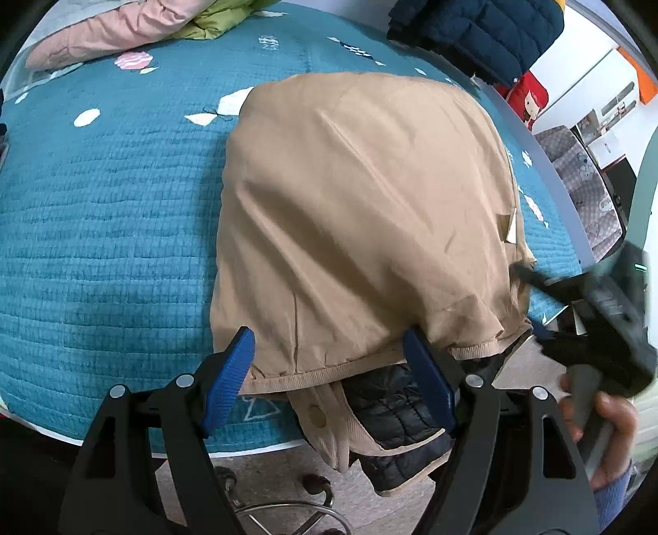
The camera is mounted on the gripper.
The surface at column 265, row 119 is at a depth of 13 cm.
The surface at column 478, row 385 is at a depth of 6 cm.
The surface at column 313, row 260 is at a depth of 12 cm.
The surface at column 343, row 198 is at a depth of 11 cm.
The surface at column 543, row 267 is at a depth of 41 cm.
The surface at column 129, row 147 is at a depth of 18 cm.
